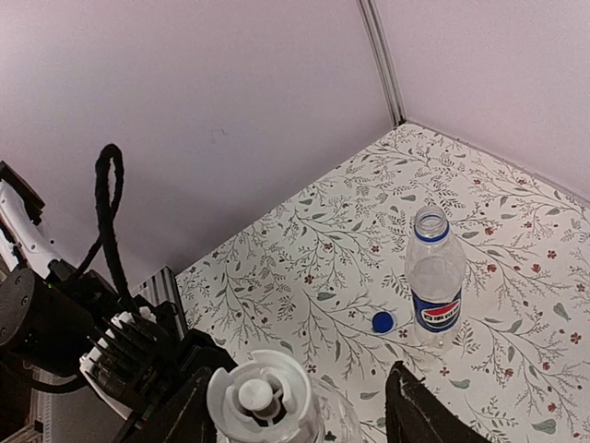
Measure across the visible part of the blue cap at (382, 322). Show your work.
Actual size ≈ 3.4 cm
Endpoints: (371, 322), (395, 322)
Size in pixels = 395 - 371 = 24 px
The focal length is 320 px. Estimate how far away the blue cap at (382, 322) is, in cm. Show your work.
Distance = focal length * actual size / size in pixels = 320 * 3.4 / 24 = 45.3 cm
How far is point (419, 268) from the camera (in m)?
0.266
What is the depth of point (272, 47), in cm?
59.7
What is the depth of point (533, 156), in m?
0.487
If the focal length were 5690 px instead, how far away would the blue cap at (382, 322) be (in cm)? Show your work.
Distance = focal length * actual size / size in pixels = 5690 * 3.4 / 24 = 806.1 cm
